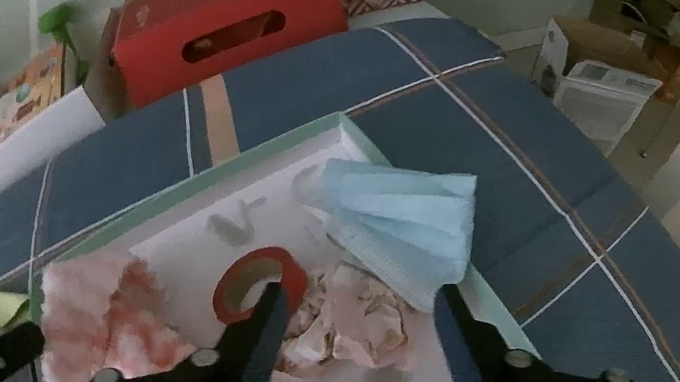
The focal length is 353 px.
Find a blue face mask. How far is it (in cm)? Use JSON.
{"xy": [404, 225], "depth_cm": 18.5}
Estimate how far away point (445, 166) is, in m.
0.255
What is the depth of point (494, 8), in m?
0.921
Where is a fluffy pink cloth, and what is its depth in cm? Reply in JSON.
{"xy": [94, 311], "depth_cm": 13.1}
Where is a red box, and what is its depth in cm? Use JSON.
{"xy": [226, 19], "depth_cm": 40.5}
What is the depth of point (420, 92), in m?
0.306
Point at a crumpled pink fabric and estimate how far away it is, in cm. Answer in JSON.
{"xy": [364, 322], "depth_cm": 16.7}
